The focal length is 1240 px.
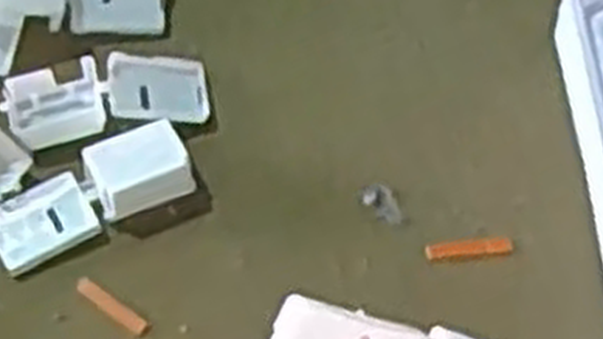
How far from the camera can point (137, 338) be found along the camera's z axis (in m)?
0.308

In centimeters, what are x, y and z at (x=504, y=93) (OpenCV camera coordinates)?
(5.6, -2.1, 34.9)

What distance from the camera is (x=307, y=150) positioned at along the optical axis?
33.8cm

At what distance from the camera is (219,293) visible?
314 mm

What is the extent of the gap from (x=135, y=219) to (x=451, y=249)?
83 millimetres

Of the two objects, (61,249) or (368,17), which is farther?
(368,17)

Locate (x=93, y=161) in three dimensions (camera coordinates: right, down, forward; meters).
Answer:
(-0.054, -0.002, 0.318)

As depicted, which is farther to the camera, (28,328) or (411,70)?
(411,70)

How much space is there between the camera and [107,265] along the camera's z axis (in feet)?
1.041

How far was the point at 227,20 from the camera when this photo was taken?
0.359 m

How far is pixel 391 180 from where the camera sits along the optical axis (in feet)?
1.099

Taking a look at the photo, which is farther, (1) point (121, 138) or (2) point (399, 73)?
(2) point (399, 73)

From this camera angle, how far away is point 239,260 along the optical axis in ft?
1.044

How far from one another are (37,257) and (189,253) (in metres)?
0.039

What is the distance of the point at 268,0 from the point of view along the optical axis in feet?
1.192

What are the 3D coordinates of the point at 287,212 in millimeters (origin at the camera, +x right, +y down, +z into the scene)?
(-4, 11, 327)

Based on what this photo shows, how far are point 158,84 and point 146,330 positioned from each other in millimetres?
70

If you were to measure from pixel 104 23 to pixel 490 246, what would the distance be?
12.5 centimetres

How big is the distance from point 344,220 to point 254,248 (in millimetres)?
25

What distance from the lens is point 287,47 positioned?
355 millimetres

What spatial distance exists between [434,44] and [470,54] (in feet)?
0.034
